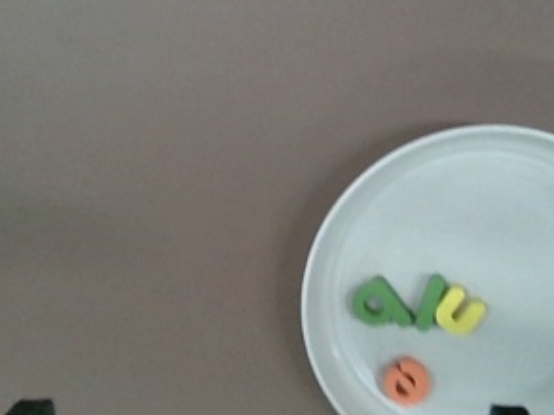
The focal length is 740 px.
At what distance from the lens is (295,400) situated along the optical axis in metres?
0.44

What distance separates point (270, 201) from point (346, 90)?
0.249 ft

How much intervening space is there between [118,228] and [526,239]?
230mm

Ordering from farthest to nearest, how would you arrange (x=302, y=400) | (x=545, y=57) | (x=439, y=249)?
(x=302, y=400)
(x=439, y=249)
(x=545, y=57)

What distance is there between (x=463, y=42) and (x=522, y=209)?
96mm

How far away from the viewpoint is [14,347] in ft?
1.50

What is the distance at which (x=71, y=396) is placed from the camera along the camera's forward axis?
459 mm

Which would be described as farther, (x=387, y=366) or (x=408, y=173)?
(x=387, y=366)

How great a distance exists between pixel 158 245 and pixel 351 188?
0.402ft

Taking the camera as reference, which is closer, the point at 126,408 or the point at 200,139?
the point at 200,139

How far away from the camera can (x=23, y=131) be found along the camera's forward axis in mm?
426

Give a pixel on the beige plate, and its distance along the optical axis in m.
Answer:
(551, 247), 0.395 m

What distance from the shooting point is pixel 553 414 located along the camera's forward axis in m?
0.41

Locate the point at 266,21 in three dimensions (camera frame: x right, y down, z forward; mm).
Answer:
(-5, -101, 393)

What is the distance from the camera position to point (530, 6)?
0.37m

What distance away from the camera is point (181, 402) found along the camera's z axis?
450 millimetres

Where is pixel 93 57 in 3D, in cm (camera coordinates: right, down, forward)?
(-10.1, -8.4, 41.1)

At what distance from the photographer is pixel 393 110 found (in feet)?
1.29
